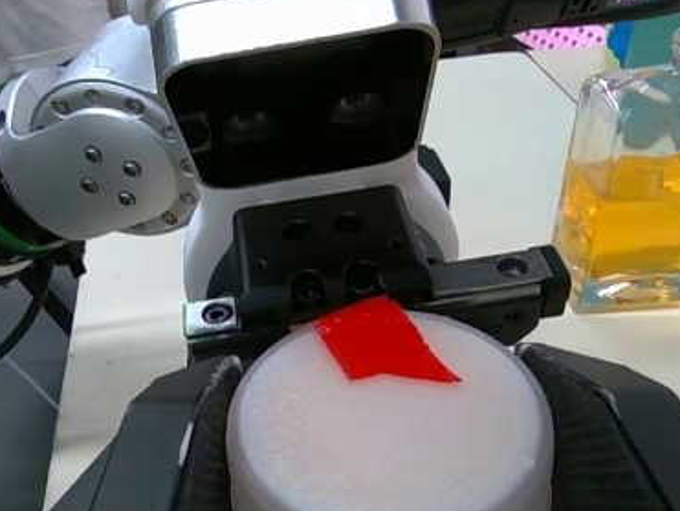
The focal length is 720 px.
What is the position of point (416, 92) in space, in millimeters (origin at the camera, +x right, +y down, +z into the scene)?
(12, -25, 114)

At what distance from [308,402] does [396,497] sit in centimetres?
1.7

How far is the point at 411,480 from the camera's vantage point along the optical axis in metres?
0.080

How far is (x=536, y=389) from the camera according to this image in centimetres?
8.4

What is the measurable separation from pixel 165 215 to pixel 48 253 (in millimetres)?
67

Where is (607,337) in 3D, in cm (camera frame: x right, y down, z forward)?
(14.5, 4.5, 39.3)

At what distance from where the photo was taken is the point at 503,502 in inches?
3.10

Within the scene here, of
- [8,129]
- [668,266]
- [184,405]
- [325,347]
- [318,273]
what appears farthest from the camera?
[668,266]

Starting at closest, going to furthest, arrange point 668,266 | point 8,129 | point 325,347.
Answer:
1. point 325,347
2. point 8,129
3. point 668,266

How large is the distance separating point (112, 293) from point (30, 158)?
211mm

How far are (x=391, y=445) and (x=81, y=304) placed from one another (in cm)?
35.9

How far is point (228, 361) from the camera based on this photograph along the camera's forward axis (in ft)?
0.313

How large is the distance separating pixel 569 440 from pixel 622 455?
0.010 metres

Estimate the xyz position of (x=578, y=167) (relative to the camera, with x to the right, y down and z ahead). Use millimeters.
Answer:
(128, -47, 398)

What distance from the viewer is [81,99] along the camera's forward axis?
211 mm

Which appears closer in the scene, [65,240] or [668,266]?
[65,240]

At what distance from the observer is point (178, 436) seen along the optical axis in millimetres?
68

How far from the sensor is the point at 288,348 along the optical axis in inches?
3.79

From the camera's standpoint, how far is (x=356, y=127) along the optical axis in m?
0.122

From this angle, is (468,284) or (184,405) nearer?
(184,405)

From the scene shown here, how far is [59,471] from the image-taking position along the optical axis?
312 millimetres

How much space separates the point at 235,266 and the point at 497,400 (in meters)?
0.066

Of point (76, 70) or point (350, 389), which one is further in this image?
point (76, 70)
